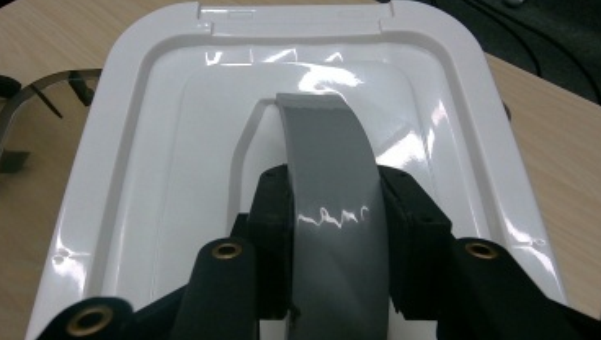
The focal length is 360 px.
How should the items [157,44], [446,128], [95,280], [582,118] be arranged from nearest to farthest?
[95,280] → [446,128] → [157,44] → [582,118]

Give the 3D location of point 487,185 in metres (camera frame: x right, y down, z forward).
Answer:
(0.062, 0.005, 0.117)

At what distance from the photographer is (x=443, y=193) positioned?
0.121 metres

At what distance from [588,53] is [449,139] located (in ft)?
5.356

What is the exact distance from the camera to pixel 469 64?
0.509ft

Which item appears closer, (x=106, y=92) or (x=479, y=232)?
(x=479, y=232)

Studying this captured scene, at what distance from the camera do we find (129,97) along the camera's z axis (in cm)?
14.2

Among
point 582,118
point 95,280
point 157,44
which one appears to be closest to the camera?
point 95,280

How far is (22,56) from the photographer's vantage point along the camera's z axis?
40.1 centimetres

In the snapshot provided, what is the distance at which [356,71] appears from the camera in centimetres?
15.9

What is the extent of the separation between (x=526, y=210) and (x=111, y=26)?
47.3 cm

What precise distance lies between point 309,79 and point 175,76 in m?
0.060

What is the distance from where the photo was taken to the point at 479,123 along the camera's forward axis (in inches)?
5.24

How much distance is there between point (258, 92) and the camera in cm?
14.9

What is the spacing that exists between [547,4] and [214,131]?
1.835 m

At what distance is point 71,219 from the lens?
0.106 m

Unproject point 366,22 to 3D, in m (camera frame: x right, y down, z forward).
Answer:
(0.031, -0.070, 0.168)

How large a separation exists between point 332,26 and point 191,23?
0.066m

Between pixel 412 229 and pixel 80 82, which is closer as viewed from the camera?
pixel 412 229

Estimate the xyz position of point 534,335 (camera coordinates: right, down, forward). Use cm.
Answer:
(3.3, 2.3, 4.9)

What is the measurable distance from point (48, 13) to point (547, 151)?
0.592 m

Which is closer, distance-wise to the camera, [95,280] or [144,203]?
[95,280]

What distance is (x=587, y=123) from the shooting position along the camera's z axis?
36.9cm
